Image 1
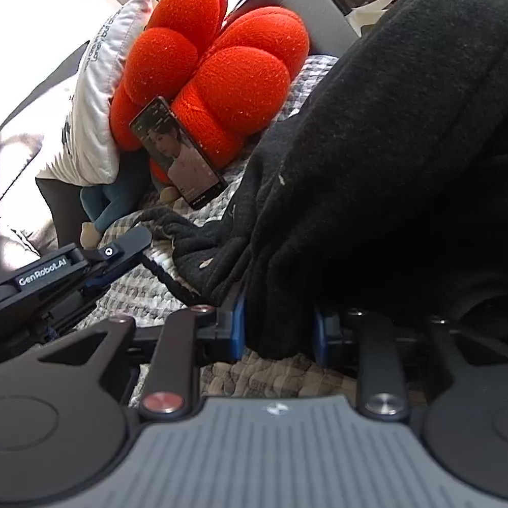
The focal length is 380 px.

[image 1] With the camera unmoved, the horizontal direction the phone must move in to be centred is right.
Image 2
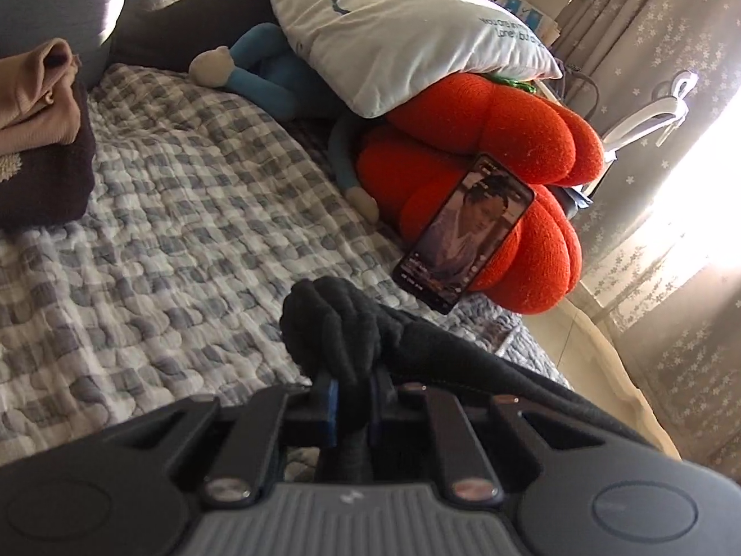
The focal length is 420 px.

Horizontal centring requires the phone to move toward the left.
